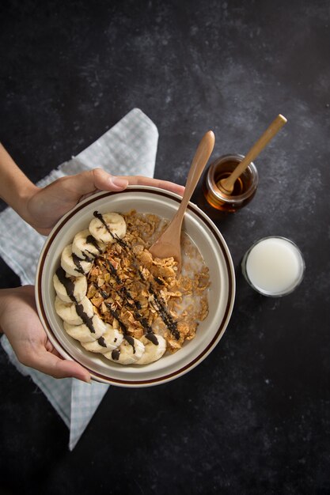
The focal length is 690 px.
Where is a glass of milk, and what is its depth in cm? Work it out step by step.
Pixel: (274, 266)
Opposite edges: (242, 262), (304, 269)
Apparent size = sqrt((304 - 242)^2 + (269 - 262)^2) = 62 px
Real size: about 7.5 cm
Distance = focal length * real size / apparent size = 690 * 7.5 / 62 = 83.5 cm
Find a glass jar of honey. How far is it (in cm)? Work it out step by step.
Pixel: (239, 187)
Opposite edges: (214, 207), (243, 156)
Apparent size = sqrt((243 - 214)^2 + (207 - 156)^2) = 59 px
Real size: about 7.0 cm
Distance = focal length * real size / apparent size = 690 * 7.0 / 59 = 81.9 cm
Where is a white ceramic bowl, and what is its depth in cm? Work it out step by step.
Pixel: (208, 252)
Opposite edges: (66, 214), (208, 353)
Apparent size = sqrt((208 - 66)^2 + (353 - 214)^2) = 199 px
Real size: about 21.0 cm
Distance = focal length * real size / apparent size = 690 * 21.0 / 199 = 72.8 cm
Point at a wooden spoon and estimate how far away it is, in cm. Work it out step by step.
Pixel: (176, 224)
Opposite edges: (165, 257), (210, 130)
Apparent size = sqrt((210 - 165)^2 + (257 - 130)^2) = 135 px
Real size: about 14.2 cm
Distance = focal length * real size / apparent size = 690 * 14.2 / 135 = 72.6 cm
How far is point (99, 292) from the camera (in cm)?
74.3
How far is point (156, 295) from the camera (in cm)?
75.2
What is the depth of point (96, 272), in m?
0.742
